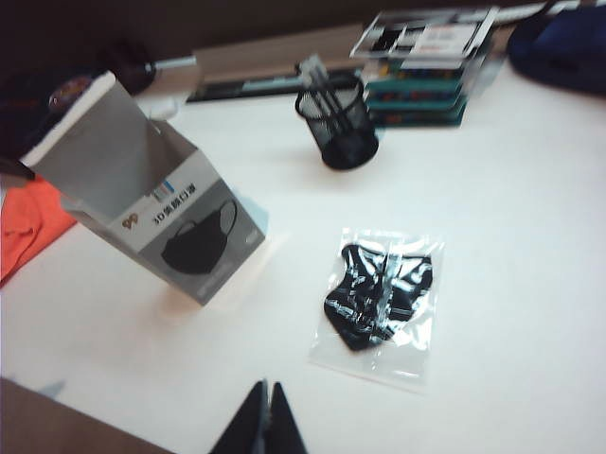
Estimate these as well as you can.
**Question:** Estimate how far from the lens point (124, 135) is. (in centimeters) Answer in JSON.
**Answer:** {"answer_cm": 46.0}

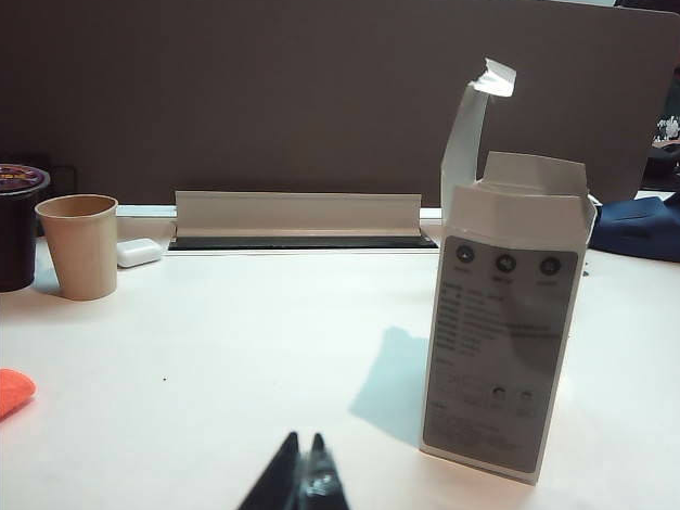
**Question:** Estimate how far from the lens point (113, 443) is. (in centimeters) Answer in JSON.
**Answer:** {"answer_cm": 33.6}

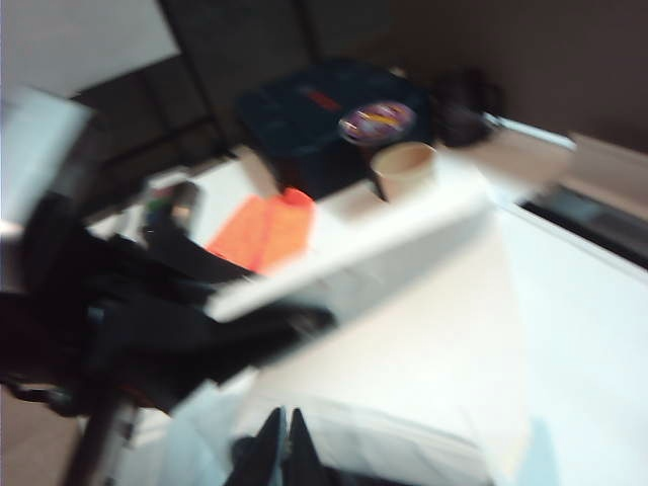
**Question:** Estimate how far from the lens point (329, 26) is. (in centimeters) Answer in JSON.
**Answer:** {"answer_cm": 315.2}

